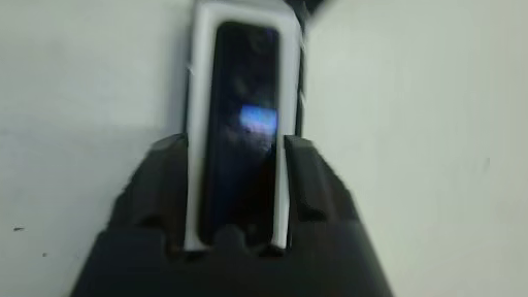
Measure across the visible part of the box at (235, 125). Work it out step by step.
Real size ≈ 4.7 cm
Edges: (182, 122), (298, 130)
Size in pixels = sqrt((298 - 182)^2 + (130 - 122)^2) = 116 px
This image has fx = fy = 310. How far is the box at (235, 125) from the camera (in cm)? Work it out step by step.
Depth = focal length * real size / size in pixels = 310 * 4.7 / 116 = 12.6 cm
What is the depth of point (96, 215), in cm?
12.9
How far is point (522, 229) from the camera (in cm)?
18.0
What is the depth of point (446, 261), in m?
0.167
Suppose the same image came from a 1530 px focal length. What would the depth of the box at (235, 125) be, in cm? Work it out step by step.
Depth = focal length * real size / size in pixels = 1530 * 4.7 / 116 = 62.0 cm
